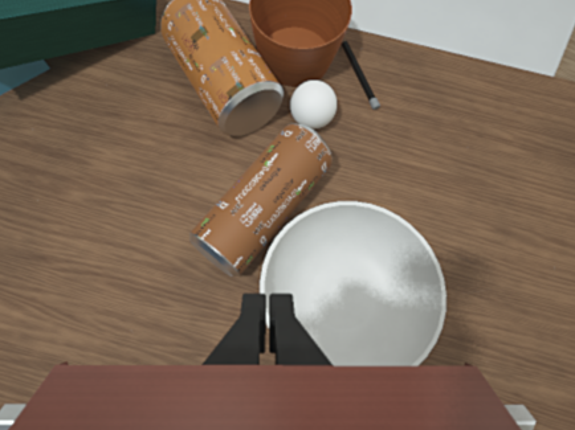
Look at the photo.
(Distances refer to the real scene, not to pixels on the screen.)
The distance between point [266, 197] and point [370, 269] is 4.4 inches.
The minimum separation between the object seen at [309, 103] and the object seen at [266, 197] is 0.6 inches.
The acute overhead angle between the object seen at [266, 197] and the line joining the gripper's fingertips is 52°.
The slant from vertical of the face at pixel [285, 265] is 38°.
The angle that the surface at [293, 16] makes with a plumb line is 10°.
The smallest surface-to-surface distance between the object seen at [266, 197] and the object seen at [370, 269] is 0.4 inches.
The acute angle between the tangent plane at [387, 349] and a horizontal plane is 50°.
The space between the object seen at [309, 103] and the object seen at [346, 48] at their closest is 1.6 inches.
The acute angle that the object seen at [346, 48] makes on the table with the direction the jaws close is 70°.
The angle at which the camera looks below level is 70°.
